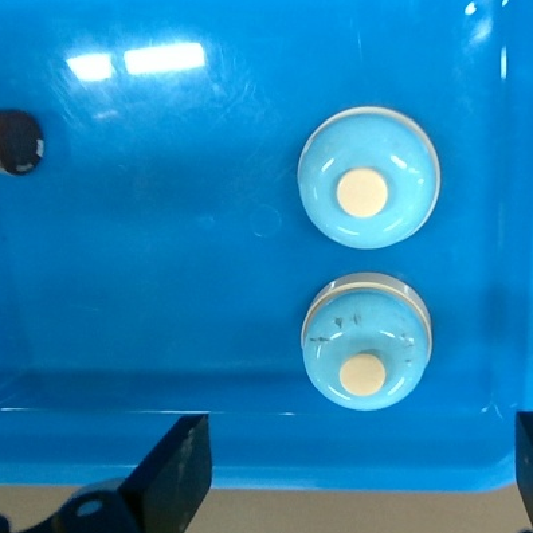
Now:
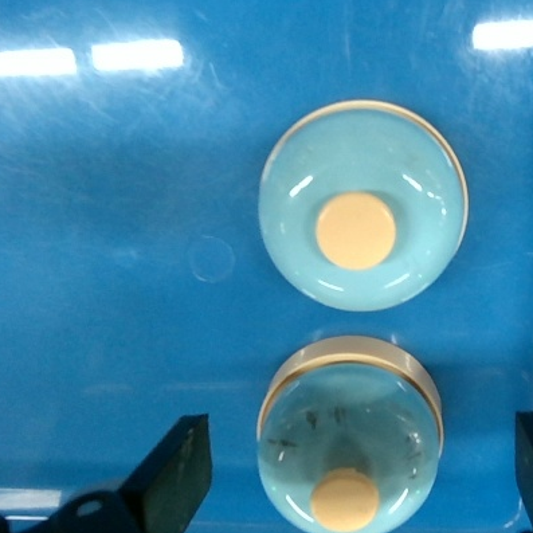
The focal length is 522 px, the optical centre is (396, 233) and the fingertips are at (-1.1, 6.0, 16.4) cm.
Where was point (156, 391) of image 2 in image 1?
[232, 315]
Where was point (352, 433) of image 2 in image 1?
[366, 331]
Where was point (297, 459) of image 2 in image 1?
[330, 349]
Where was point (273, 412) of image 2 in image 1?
[313, 321]
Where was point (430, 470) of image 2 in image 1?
[420, 358]
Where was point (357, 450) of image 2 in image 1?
[370, 342]
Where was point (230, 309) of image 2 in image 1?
[279, 255]
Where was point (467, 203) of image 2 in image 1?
[439, 174]
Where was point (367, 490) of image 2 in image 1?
[377, 367]
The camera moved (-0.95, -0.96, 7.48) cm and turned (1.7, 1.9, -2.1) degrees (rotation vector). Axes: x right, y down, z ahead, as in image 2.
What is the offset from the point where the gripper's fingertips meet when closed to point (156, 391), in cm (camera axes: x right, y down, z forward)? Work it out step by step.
In image 1: (232, 315)
Lens distortion: small
Without the rotation = (232, 315) rotated by (-1.7, -1.9, 2.1) degrees = (209, 325)
Parallax in y = 325 − 391 = -66 px
Pixels from centre = 325 − 233 = 92 px
Depth = (focal length × move down − pixels from centre × move ahead) ÷ parallax = (522 × (-0.96) − 92 × 7.48) ÷ (-66) = (-501.12 − 688.16) ÷ (-66) = -1189.28 ÷ (-66) = 18.0 cm
Right of the camera = (x − centre x) × depth ÷ focal length = (156 − 396) × 18.0 ÷ 522 = -8.3 cm
Down from the camera = (y − centre y) × depth ÷ focal length = (391 − 233) × 18.0 ÷ 522 = 5.4 cm
Offset = (right, down, depth) − fingertips = (-8.3, 5.4, 18.0) − (-1.1, 6.0, 16.4) = (-7.2, -0.6, 1.6) cm
Between the fingers? no
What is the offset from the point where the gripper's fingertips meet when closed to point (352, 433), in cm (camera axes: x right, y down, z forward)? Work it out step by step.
In image 1: (366, 331)
Lens distortion: small
Without the rotation = (366, 331) rotated by (-1.7, -1.9, 2.1) degrees = (344, 346)
Parallax in y = 346 − 433 = -87 px
Pixels from centre = 346 − 233 = 113 px
Depth = (focal length × move down − pixels from centre × move ahead) ÷ parallax = (522 × (-0.96) − 113 × 7.48) ÷ (-87) = (-501.12 − 845.24) ÷ (-87) = -1346.36 ÷ (-87) = 15.5 cm
Right of the camera = (x − centre x) × depth ÷ focal length = (352 − 396) × 15.5 ÷ 522 = -1.3 cm
Down from the camera = (y − centre y) × depth ÷ focal length = (433 − 233) × 15.5 ÷ 522 = 5.9 cm
Offset = (right, down, depth) − fingertips = (-1.3, 5.9, 15.5) − (-1.1, 6.0, 16.4) = (-0.2, -0.1, -0.9) cm
Between the fingers? yes
